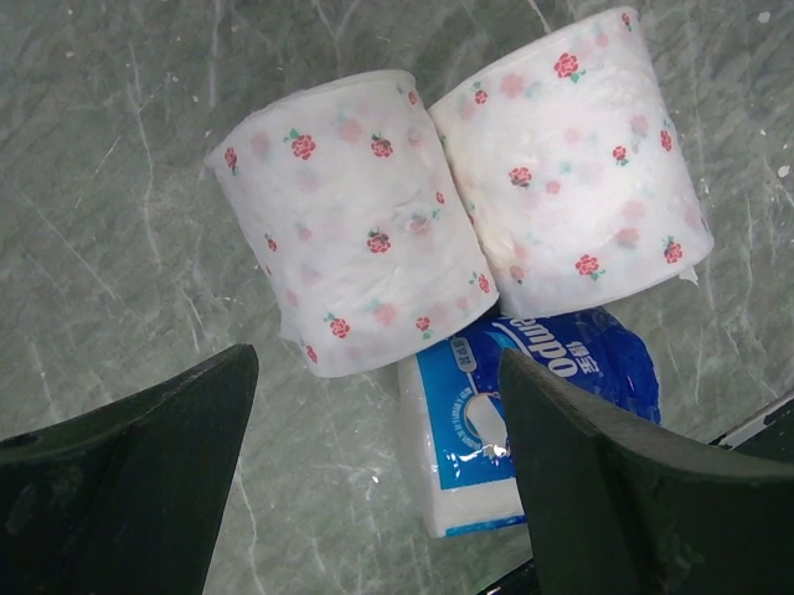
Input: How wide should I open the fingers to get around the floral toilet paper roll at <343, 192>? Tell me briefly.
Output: 9.4 centimeters, roughly.
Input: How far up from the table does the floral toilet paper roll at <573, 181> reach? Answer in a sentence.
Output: It's 10.5 centimeters tall.
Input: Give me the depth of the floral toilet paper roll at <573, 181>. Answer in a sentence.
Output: It's roughly 20.4 centimeters from the lens.
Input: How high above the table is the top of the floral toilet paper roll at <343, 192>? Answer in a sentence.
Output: Its top is 10.9 centimeters up.
